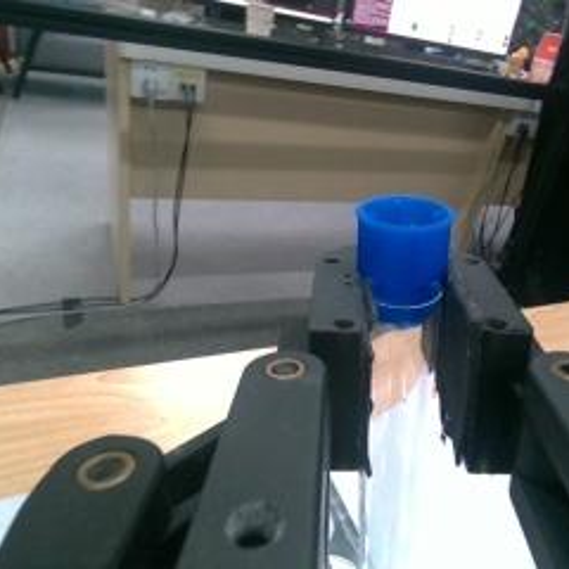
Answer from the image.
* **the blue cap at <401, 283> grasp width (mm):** 17
